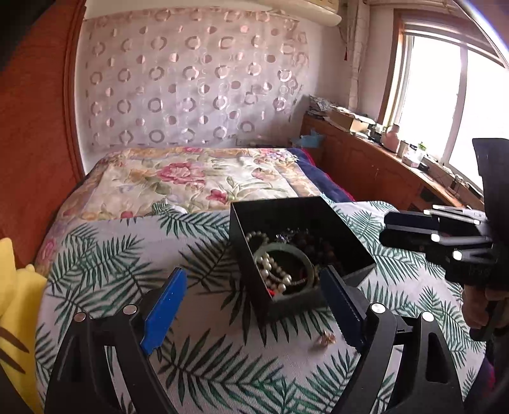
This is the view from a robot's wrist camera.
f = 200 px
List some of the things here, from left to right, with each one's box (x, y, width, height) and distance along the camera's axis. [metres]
1. floral blanket: [36, 147, 285, 129]; 0.787 m
2. floral blanket: [36, 202, 449, 212]; 0.137 m
3. black box: [229, 196, 147, 128]; 0.248 m
4. pearl bracelet: [245, 231, 24, 14]; 0.249 m
5. wooden cabinet: [301, 116, 161, 94]; 1.317 m
6. cardboard box: [327, 107, 48, 26]; 1.434 m
7. pink vase: [381, 125, 19, 28]; 1.242 m

